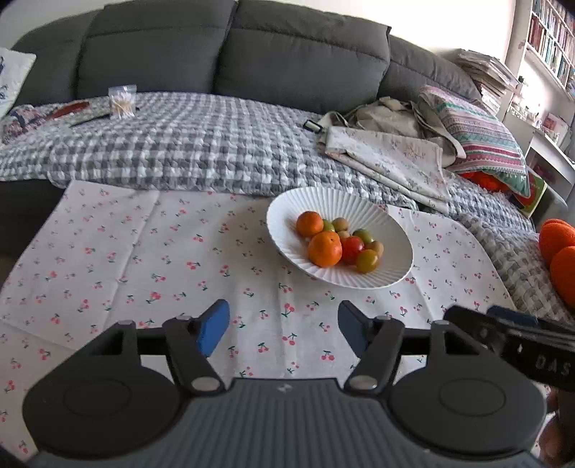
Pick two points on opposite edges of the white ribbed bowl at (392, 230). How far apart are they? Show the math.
Actual size ≈ 21.2 cm
Edge pixels: (266, 213), (412, 263)
Size in pixels = √((412 − 266)² + (263 − 213)²) = 154 px
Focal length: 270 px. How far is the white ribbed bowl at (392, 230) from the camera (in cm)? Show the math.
Depth = focal length × actual size / size in pixels = 270 × 21.2 / 154 = 37.2 cm
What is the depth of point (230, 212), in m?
0.406
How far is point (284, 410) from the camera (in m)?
0.051
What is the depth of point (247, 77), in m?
0.777
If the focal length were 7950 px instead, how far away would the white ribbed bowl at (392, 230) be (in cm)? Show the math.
Depth = focal length × actual size / size in pixels = 7950 × 21.2 / 154 = 1094.4 cm
